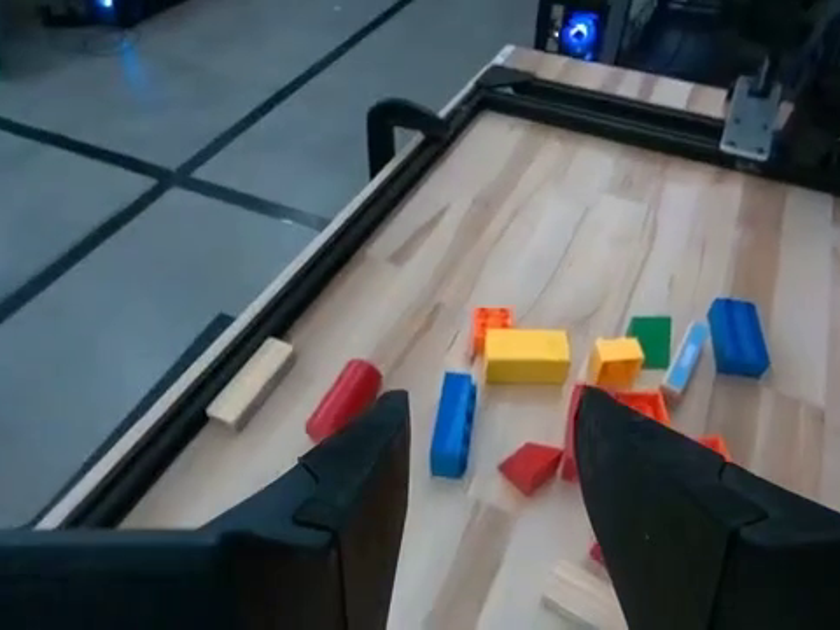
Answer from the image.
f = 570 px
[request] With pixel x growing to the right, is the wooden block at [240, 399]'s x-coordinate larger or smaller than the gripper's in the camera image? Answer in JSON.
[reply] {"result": "smaller"}
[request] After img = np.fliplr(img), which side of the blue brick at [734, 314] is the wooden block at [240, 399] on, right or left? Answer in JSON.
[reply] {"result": "right"}
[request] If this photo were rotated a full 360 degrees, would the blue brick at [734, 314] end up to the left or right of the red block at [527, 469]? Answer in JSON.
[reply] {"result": "right"}
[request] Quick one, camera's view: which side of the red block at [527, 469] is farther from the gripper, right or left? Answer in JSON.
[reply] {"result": "right"}
